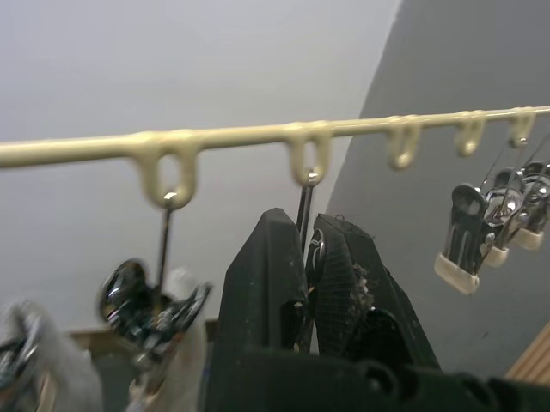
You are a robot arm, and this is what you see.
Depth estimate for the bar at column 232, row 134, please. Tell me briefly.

Looks like 4.2 inches.

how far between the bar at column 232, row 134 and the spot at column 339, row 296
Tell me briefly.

roughly 2.4 inches

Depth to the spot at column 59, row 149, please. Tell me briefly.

Estimated at 3.3 inches.

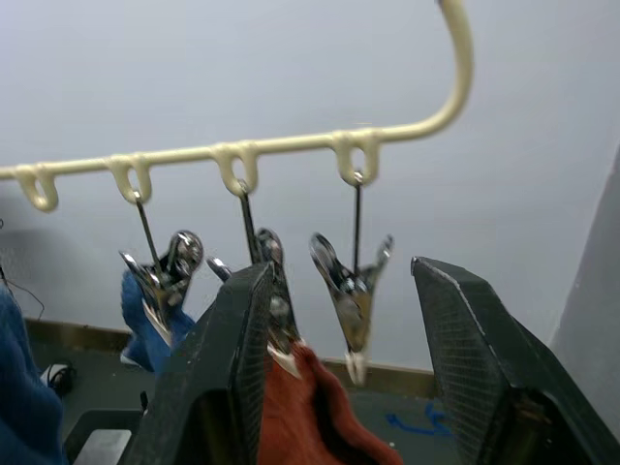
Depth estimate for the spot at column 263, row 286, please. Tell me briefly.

Looks like 3.5 inches.

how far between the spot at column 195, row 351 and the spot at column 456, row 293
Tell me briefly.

roughly 2.1 inches

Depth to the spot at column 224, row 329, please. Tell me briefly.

Estimated at 2.8 inches.

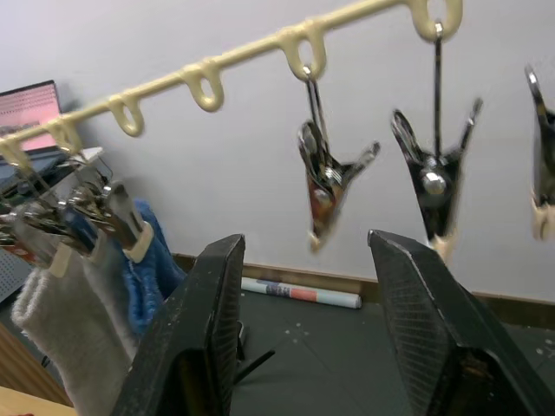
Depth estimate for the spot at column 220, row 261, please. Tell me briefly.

Looks like 3.1 inches.

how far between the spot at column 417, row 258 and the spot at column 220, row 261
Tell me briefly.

roughly 1.8 inches

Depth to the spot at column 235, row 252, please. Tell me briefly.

Estimated at 3.5 inches.

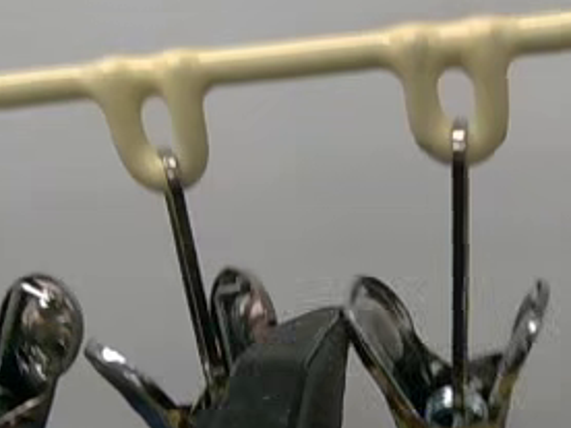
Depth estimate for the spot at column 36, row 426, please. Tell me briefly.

Looks like 7.9 inches.

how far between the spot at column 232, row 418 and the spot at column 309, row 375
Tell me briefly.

roughly 0.4 inches

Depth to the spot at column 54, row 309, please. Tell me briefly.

Estimated at 7.5 inches.

